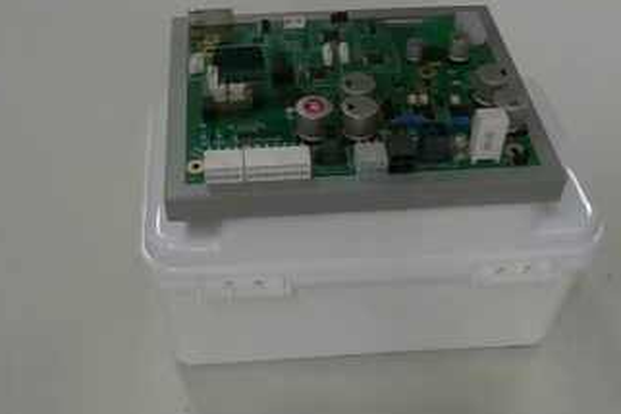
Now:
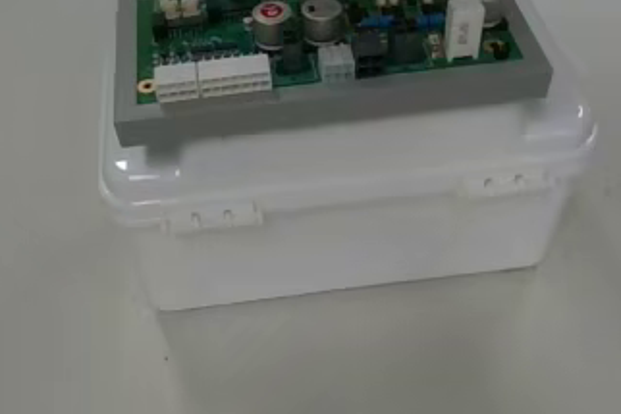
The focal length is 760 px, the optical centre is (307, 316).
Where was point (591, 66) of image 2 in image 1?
[597, 152]
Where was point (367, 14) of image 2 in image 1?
[400, 112]
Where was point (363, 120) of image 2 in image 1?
[391, 210]
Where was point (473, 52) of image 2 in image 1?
[495, 156]
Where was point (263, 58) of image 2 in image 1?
[304, 150]
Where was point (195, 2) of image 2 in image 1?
[242, 88]
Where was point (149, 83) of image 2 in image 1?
[197, 164]
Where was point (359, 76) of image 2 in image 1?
[391, 171]
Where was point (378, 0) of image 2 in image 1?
[410, 99]
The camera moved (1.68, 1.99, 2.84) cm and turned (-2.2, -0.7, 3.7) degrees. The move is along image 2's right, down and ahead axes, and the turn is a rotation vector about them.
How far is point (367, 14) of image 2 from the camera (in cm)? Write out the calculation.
Match in image 1: (400, 112)
Lens distortion: small
Without the rotation = (400, 112) rotated by (2.2, 0.7, -3.7) degrees = (396, 74)
Disparity in y = 74 - 14 = 60 px
Pixels from centre = 74 - 316 = -242 px
Depth = (focal length * move down - pixels from centre * move ahead) / disparity = (760 * 1.99 - (-242) * 2.84) / 60 = (1512.4 - (-687.28)) / 60 = 2199.68 / 60 = 36.7 cm
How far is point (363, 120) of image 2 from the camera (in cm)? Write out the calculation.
Match in image 1: (391, 210)
Lens distortion: small
Without the rotation = (391, 210) rotated by (2.2, 0.7, -3.7) degrees = (393, 174)
Disparity in y = 174 - 120 = 54 px
Pixels from centre = 174 - 316 = -142 px
Depth = (focal length * move down - pixels from centre * move ahead) / disparity = (760 * 1.99 - (-142) * 2.84) / 54 = (1512.4 - (-403.28)) / 54 = 1915.68 / 54 = 35.5 cm
